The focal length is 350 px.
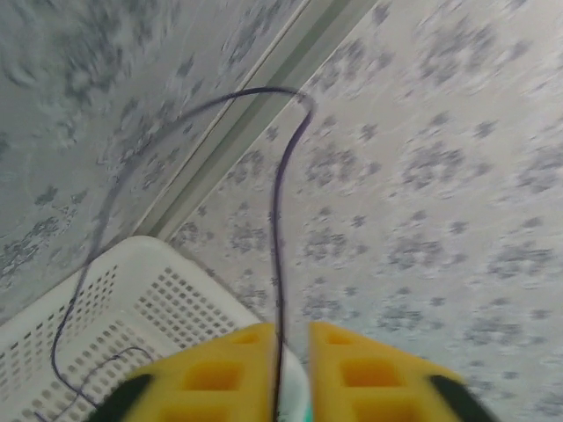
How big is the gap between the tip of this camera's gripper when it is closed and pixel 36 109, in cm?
10.3

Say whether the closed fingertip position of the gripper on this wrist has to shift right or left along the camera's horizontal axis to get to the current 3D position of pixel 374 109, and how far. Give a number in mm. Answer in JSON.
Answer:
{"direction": "right", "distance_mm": 70}

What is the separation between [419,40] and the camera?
24.7 cm

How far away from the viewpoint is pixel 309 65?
0.267 m

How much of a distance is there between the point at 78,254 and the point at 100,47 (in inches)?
8.60

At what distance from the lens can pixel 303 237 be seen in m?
0.359

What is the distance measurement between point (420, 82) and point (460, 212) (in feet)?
0.377

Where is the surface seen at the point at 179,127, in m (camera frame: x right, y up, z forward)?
(-0.071, 0.056, 0.230)

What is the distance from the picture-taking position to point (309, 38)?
247 millimetres

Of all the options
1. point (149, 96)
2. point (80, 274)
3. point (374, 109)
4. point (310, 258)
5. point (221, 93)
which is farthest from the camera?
point (310, 258)

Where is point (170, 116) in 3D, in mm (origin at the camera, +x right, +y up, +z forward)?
(-67, 55, 201)

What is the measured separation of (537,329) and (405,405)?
0.350m

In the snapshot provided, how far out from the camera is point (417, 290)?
344mm

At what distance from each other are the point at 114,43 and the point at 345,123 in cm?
21.1

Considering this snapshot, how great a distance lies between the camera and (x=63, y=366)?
1.118 feet

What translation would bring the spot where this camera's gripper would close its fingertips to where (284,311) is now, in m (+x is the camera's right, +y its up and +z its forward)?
(-0.003, -0.086, 0.325)

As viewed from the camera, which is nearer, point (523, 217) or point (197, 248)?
point (523, 217)

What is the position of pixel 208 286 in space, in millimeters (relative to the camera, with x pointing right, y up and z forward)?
(-87, -84, 387)

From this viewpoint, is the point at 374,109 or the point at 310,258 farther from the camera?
the point at 310,258

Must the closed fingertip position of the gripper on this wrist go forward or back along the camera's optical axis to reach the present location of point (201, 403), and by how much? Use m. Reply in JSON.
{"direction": "back", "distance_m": 0.034}

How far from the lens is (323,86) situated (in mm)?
283

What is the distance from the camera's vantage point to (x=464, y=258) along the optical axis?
31.3cm

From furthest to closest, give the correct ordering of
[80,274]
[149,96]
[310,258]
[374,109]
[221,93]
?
[310,258]
[80,274]
[374,109]
[221,93]
[149,96]

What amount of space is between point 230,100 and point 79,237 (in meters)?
0.150

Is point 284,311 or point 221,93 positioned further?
point 284,311

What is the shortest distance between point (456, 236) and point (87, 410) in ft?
1.271

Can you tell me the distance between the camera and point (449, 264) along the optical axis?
0.320 meters
